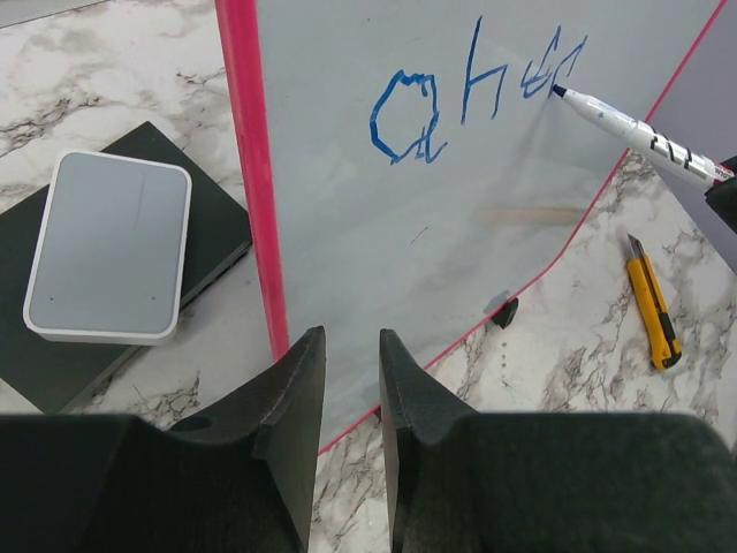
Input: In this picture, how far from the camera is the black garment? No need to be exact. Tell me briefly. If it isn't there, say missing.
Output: missing
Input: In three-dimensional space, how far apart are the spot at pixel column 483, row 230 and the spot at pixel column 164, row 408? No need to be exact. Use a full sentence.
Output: The 3D distance between the spot at pixel column 483, row 230 and the spot at pixel column 164, row 408 comes to 23 cm.
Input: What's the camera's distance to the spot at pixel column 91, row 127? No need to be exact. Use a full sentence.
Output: The spot at pixel column 91, row 127 appears at a camera distance of 32 cm.
